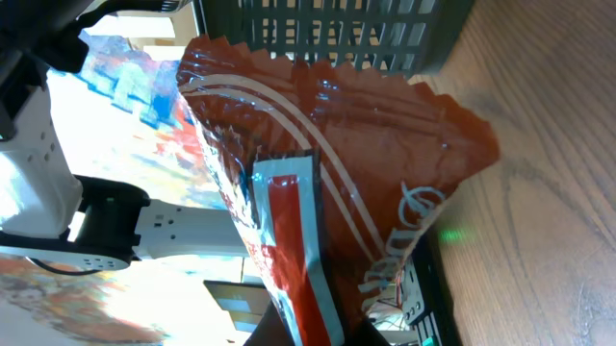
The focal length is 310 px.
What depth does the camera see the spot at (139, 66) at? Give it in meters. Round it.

It's roughly 0.90 m from the lens.

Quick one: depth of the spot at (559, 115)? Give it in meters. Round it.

0.21 m or so.

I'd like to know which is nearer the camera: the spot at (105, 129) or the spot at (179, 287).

The spot at (105, 129) is nearer the lens.

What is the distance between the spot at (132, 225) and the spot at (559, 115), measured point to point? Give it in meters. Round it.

approx 0.41 m

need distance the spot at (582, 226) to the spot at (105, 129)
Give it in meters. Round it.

roughly 1.19 m

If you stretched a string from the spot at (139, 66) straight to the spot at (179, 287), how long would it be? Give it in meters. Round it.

Just about 1.58 m.

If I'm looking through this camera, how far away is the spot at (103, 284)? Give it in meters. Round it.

Roughly 1.96 m.

